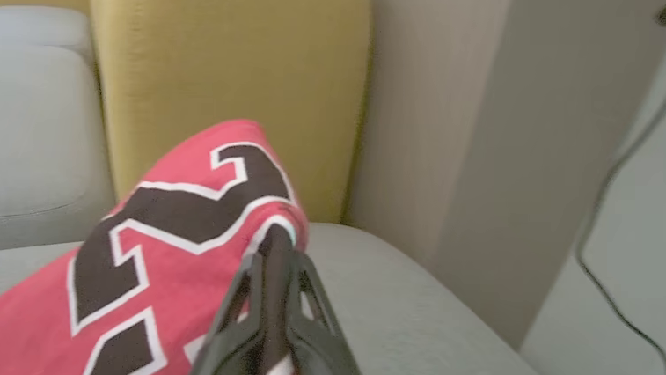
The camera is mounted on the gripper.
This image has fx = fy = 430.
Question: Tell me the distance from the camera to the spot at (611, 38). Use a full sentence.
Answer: Seen from the camera, the spot at (611, 38) lies at a depth of 469 millimetres.

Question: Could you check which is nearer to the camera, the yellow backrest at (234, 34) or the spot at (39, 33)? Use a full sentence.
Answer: Depth-wise, of the yellow backrest at (234, 34) and the spot at (39, 33), the nearer is the yellow backrest at (234, 34).

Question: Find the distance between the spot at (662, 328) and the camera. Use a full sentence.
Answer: Along the camera's viewing axis, the spot at (662, 328) is 537 millimetres out.

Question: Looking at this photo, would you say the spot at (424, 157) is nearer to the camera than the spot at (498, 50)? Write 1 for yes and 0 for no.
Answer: 0

